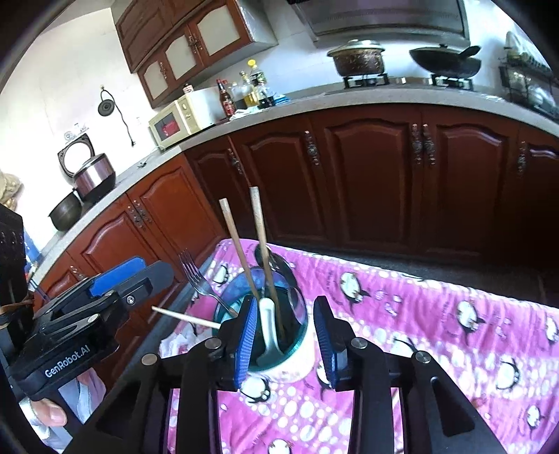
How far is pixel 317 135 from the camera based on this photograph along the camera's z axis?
71.4 cm

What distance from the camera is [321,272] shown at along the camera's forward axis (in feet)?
1.148

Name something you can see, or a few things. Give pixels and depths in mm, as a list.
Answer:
- cloth-covered table (437, 332): 227 mm
- white spoon (267, 325): 216 mm
- fork (199, 279): 253 mm

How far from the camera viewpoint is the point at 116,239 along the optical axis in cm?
82.2

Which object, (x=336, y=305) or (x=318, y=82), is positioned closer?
(x=336, y=305)

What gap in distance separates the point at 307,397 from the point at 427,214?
2.585ft

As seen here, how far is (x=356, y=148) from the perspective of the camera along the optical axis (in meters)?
0.683

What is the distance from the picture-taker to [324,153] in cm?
75.5

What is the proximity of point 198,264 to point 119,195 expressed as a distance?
67.6 cm

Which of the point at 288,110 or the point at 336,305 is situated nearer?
the point at 336,305

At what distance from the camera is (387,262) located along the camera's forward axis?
99.7cm

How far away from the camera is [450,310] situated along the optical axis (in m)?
0.221

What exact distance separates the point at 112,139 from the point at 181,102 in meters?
0.598

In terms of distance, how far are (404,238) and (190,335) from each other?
889 mm

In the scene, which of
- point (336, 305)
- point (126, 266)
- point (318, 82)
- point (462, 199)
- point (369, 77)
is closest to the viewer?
point (126, 266)

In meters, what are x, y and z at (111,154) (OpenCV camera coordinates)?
(-1.199, -0.665, 1.054)

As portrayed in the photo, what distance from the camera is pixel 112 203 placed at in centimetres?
78.1

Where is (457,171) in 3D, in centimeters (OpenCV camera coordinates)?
(61.0, -26.8, 52.6)
